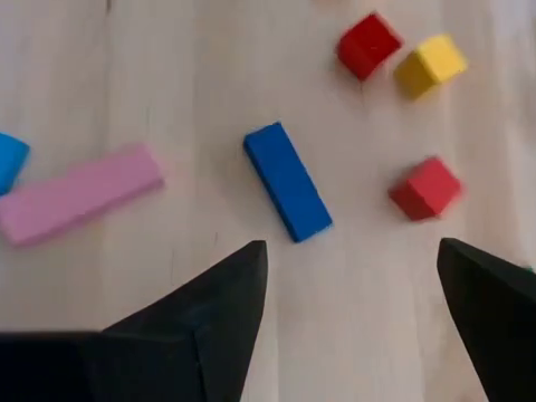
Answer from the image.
In standard image coordinates, where y grows downward, which of the blue bar at (285, 182) or the yellow cube at (431, 64) has the smaller y value? Answer: the yellow cube
If I exchange the positions of the blue bar at (285, 182) and the pink bar at (77, 192), which way does the blue bar at (285, 182) travel in this photo, right or left? Answer: left
If this photo were rotated 180 degrees, would the pink bar at (77, 192) end up left of centre? Answer: no
Is a small rightward camera yaw a good way to centre the yellow cube at (431, 64)? Answer: yes
If the gripper drifted off the blue bar at (285, 182) and ended up over the yellow cube at (431, 64), which way did it drift, right or left? Answer: right
